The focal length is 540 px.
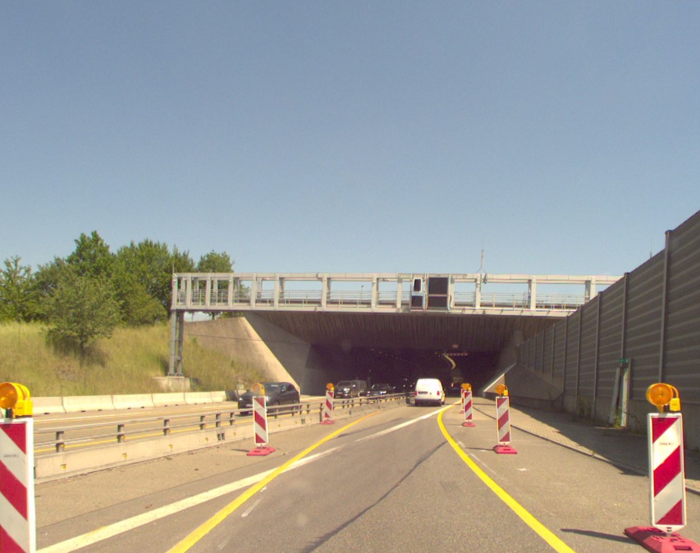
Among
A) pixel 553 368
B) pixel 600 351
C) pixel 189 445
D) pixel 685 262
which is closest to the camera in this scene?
pixel 189 445

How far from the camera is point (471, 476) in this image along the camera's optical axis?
28.0 ft

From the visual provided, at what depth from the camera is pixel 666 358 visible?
14921 millimetres

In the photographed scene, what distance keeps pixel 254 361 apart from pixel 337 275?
71.0ft

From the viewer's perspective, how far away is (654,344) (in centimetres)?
1602

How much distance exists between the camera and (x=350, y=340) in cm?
6148

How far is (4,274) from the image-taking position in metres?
42.2

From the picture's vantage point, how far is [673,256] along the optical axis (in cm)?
1533

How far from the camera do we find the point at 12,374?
28974 millimetres

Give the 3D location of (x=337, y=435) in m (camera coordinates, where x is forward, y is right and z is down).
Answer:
(15.21, -0.38, 4.54)

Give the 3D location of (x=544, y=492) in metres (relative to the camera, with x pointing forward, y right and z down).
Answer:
(7.24, 2.73, 2.97)

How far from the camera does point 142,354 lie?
42.0 meters

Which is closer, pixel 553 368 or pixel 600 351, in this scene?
pixel 600 351

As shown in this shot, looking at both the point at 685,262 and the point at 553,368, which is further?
the point at 553,368

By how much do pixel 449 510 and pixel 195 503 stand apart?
3.22 metres

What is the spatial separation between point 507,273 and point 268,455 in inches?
1155

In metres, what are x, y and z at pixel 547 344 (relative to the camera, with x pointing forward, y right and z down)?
(37.61, 13.65, 4.71)

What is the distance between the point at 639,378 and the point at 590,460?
8.29 m

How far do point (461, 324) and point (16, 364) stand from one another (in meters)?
40.7

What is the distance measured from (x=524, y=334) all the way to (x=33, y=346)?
1741 inches

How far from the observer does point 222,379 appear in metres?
48.6

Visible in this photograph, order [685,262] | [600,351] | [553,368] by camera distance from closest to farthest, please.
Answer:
1. [685,262]
2. [600,351]
3. [553,368]

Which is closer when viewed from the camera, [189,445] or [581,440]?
[189,445]
